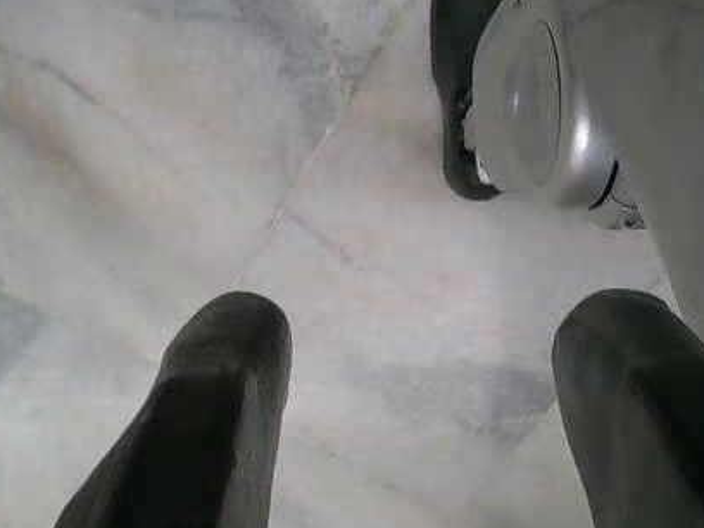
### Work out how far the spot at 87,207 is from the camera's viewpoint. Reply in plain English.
Maybe 59.8 centimeters.

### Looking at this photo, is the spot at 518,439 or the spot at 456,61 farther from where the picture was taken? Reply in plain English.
The spot at 518,439 is the farther one.

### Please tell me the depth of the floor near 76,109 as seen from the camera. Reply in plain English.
Its depth is about 57.3 centimeters.

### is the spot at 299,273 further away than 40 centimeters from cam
yes

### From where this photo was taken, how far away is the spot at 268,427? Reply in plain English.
Roughly 8.7 centimeters from the viewpoint.

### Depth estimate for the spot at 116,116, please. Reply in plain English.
It's roughly 57.4 centimeters from the lens.

